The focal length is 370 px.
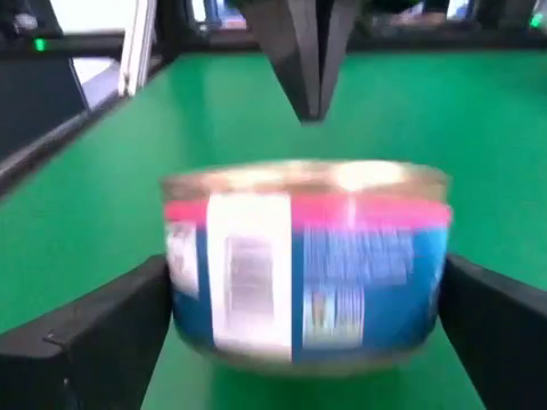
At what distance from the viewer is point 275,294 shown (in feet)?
0.263

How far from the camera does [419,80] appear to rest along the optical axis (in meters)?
0.334

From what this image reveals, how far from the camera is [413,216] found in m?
0.083

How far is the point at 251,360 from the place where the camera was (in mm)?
84

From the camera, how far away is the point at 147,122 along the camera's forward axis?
302 mm

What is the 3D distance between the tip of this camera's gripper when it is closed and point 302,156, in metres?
0.144

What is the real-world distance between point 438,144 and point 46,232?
0.243 metres

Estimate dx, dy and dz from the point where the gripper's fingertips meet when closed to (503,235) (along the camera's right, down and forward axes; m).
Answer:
(0.101, -0.004, 0.068)

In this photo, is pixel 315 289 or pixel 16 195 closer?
pixel 315 289

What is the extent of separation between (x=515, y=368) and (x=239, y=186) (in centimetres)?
6.7

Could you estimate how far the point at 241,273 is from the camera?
0.268 ft

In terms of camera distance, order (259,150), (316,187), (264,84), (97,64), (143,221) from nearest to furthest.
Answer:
(316,187), (143,221), (259,150), (264,84), (97,64)

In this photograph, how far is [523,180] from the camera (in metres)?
0.209

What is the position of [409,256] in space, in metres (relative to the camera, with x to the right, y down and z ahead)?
(0.030, 0.012, 0.083)

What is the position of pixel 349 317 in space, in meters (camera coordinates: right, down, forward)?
(0.016, 0.024, 0.080)

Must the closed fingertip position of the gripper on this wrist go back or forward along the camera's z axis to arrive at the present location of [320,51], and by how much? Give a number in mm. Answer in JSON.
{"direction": "forward", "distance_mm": 69}

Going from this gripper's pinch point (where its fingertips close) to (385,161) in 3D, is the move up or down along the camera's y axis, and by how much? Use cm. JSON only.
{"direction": "up", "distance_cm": 4.6}

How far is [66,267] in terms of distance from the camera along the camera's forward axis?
17.9 centimetres

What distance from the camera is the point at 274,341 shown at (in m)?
0.082

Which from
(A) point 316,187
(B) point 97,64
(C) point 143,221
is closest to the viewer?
(A) point 316,187

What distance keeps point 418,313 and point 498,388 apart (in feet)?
0.070

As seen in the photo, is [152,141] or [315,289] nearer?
[315,289]

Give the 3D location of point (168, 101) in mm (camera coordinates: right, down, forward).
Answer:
(-95, -93, 332)

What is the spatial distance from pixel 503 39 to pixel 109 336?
17.86 inches

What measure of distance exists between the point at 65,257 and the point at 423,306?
170mm

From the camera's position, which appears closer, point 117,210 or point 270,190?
point 270,190
